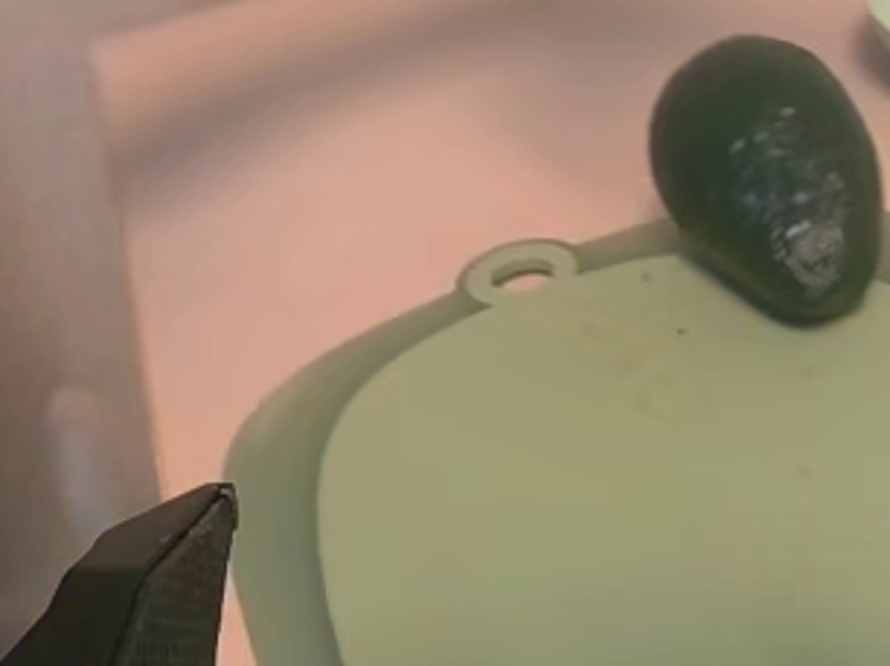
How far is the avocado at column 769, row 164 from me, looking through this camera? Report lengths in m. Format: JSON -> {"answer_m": 0.306}
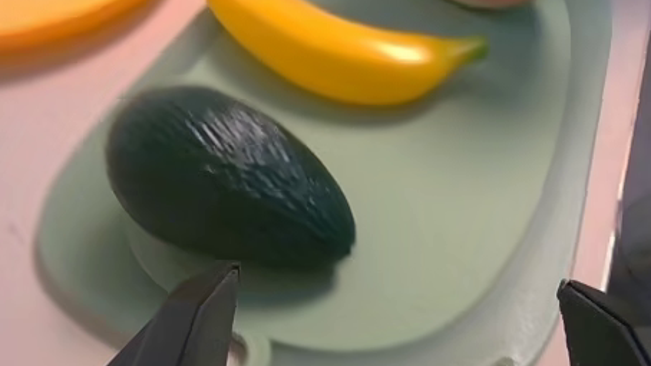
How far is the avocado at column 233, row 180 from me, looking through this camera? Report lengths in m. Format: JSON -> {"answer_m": 0.178}
